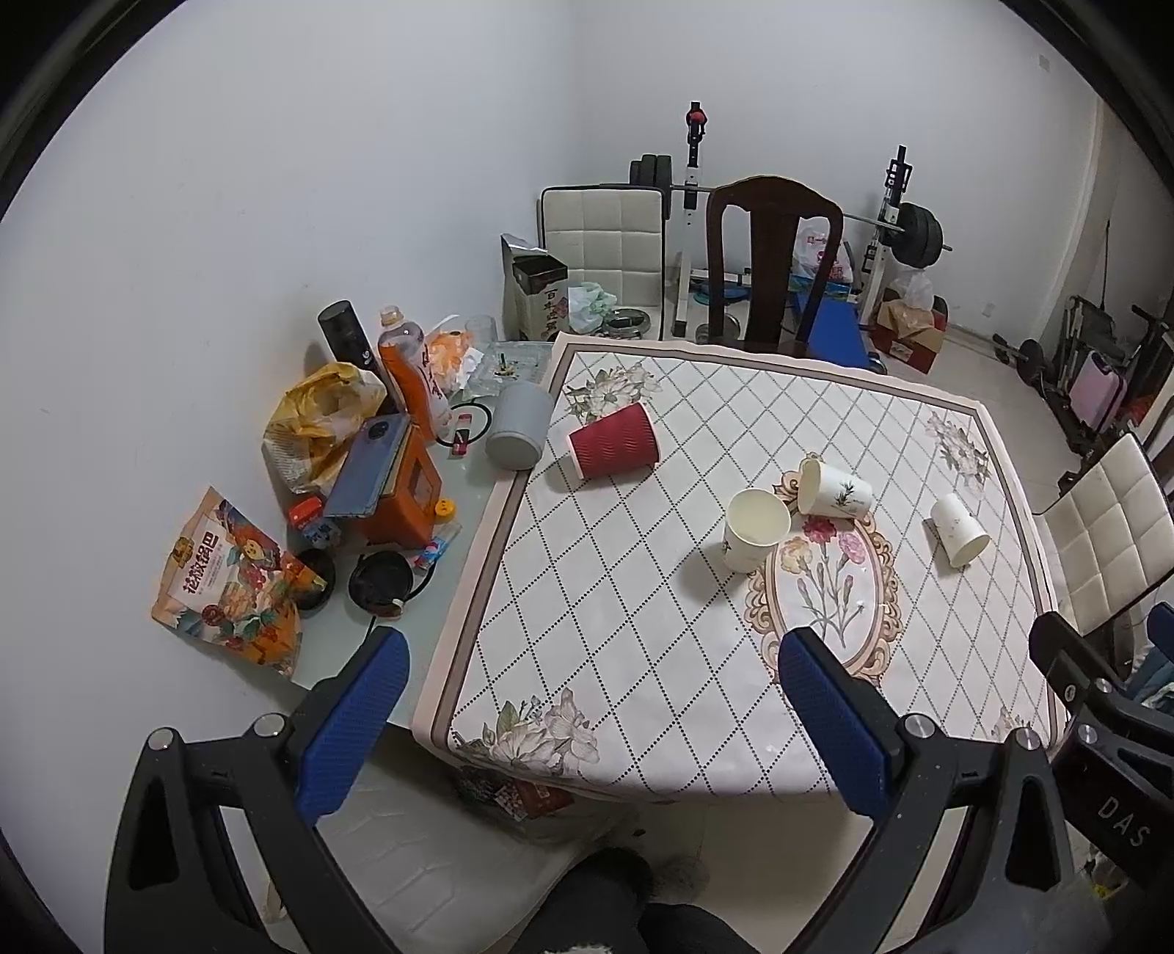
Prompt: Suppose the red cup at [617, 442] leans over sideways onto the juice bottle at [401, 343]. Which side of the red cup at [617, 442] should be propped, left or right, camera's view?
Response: left

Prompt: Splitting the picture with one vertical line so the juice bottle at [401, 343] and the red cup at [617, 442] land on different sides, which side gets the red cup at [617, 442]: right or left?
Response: right

